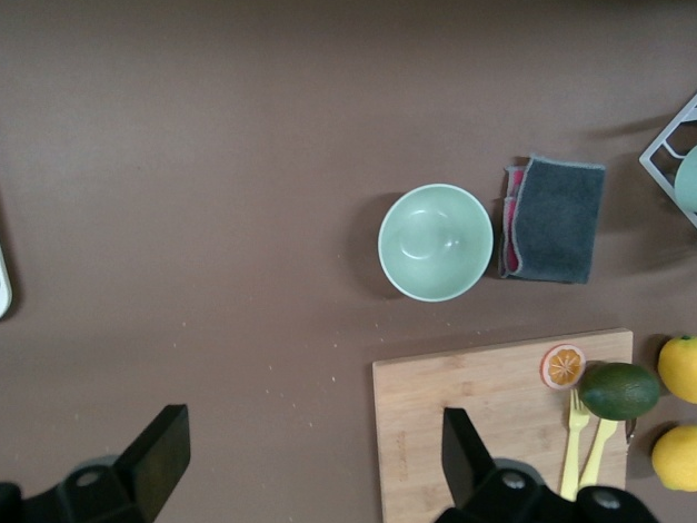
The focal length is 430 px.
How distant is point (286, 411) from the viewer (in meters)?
0.504

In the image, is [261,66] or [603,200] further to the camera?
[603,200]

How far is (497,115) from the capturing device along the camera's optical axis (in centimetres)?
47.4

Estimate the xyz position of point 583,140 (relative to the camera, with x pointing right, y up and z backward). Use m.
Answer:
(0.271, 0.139, -0.492)

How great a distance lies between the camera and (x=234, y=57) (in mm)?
428

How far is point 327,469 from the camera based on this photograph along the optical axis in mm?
524

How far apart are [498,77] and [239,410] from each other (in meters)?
0.473

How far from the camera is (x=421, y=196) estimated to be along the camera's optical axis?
0.436 meters

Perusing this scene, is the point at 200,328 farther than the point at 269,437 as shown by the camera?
No

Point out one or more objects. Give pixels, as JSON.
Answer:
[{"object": "cutting board", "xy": [478, 425]}]

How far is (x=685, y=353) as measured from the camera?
1.690ft

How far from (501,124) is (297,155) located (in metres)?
0.229

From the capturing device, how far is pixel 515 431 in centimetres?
53.3

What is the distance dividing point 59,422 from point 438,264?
1.487 ft

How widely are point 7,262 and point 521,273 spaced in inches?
21.14

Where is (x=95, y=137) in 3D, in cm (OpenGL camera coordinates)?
(-25.2, 12.3, -42.4)

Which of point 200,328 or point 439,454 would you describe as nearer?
point 200,328

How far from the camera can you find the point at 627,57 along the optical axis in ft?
1.580
